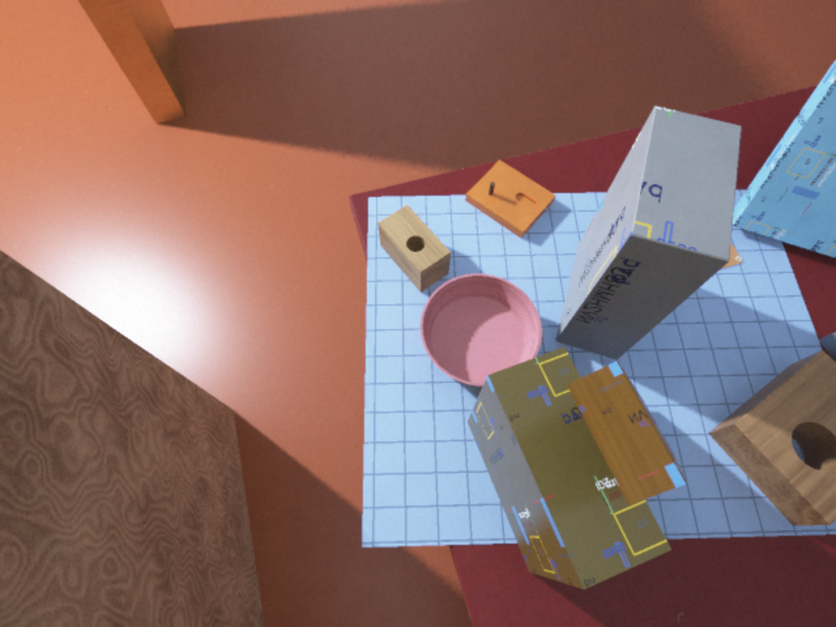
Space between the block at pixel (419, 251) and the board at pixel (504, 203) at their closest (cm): 6.5
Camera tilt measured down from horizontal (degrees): 66
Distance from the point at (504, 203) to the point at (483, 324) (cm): 12.9
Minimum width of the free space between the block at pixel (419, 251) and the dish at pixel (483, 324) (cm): 1.7
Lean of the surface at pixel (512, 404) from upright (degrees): 90
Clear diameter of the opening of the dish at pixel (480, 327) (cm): 9.7
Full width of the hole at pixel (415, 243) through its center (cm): 1.7
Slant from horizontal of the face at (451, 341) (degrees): 0
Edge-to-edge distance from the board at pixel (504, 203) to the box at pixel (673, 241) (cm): 4.6
